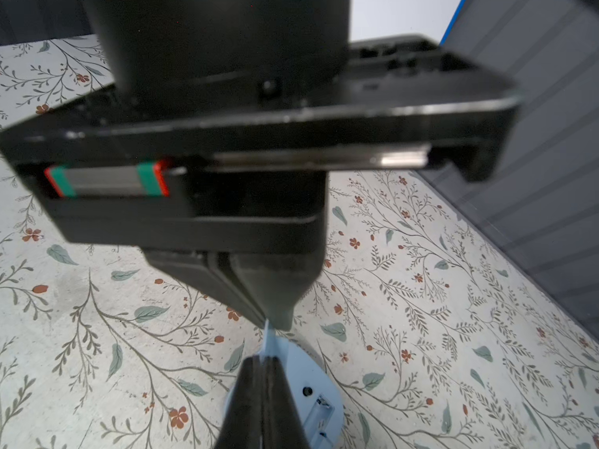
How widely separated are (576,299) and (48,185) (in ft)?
2.334

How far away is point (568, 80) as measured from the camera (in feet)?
1.359

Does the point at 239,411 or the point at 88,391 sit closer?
the point at 239,411

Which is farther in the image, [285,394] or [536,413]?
[536,413]

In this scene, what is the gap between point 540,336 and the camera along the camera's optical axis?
48.0 centimetres

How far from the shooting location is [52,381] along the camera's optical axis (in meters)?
0.193

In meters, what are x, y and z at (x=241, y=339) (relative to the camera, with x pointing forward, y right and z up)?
(0.274, -0.062, -0.112)

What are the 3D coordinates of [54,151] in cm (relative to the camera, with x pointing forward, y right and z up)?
(5.1, -5.3, 1.5)

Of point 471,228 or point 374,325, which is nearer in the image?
point 374,325

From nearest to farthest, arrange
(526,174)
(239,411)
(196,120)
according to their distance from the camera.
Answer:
1. (196,120)
2. (239,411)
3. (526,174)

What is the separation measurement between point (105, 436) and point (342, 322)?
9.99 inches

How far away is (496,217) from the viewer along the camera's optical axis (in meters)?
0.533

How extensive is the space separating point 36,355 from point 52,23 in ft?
1.511

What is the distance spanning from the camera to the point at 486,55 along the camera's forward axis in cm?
44.6

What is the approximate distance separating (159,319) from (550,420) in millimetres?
516

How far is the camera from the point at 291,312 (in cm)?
10.4

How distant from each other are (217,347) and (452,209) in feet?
1.627

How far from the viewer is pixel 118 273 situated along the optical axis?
25.0 centimetres

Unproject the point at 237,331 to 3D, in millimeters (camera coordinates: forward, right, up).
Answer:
(276, -68, -105)

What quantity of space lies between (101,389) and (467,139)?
28.9cm

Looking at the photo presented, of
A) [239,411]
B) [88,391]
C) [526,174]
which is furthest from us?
[526,174]

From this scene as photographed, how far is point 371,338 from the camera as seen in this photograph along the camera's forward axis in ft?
1.124

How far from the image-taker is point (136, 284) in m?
0.252
